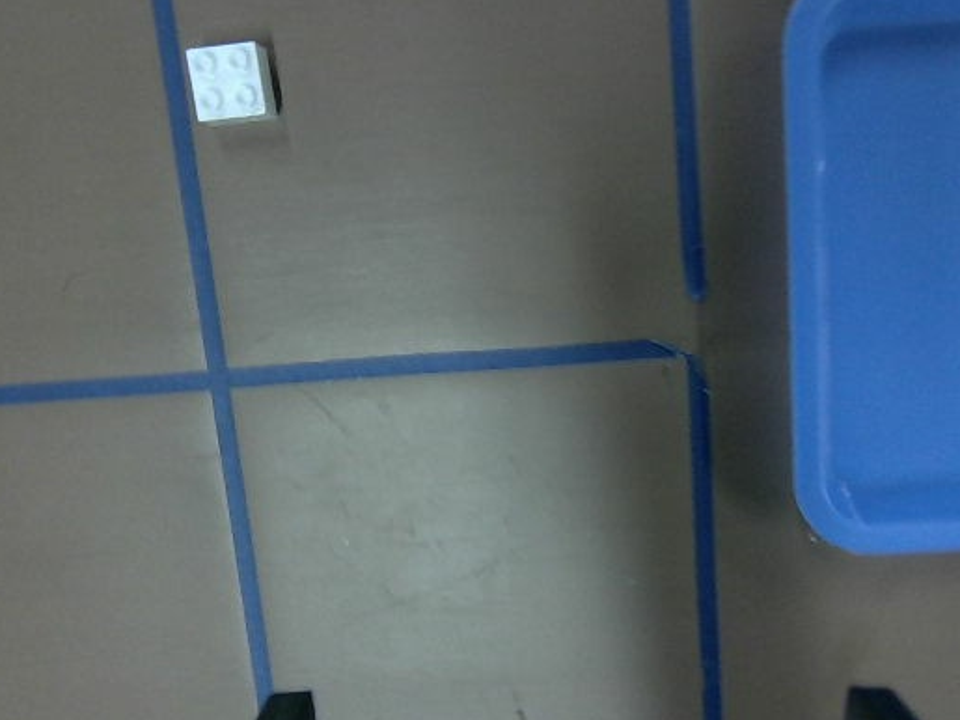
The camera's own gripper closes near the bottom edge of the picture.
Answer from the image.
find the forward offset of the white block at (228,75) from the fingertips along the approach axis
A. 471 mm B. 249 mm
B
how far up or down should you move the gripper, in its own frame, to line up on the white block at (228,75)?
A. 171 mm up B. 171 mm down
A
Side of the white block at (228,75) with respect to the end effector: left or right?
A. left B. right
A
